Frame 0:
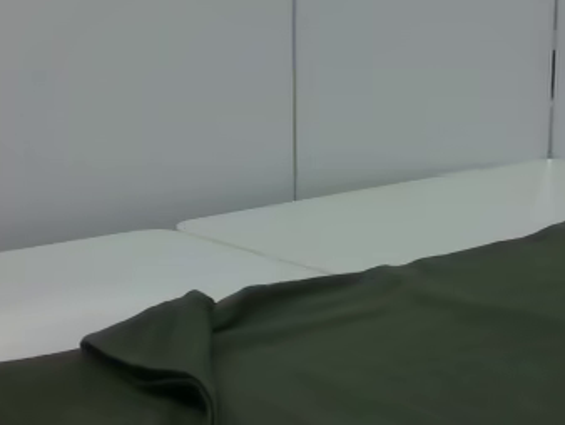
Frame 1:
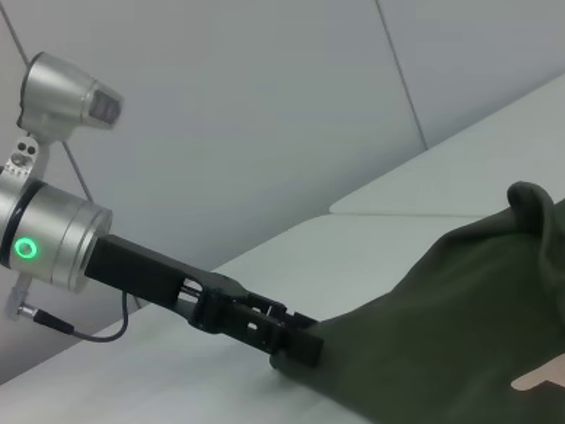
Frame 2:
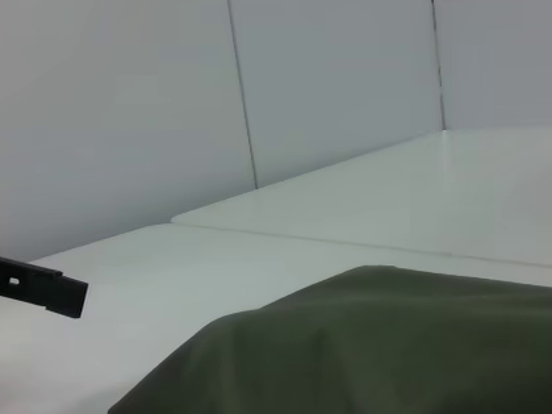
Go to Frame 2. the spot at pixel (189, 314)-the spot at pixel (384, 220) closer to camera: the spot at pixel (189, 314)
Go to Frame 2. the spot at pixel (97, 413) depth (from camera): 464 mm
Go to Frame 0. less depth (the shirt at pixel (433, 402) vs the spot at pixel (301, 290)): the shirt at pixel (433, 402)
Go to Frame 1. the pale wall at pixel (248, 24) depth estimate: 982 mm
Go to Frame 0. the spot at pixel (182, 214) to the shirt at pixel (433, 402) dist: 559 mm
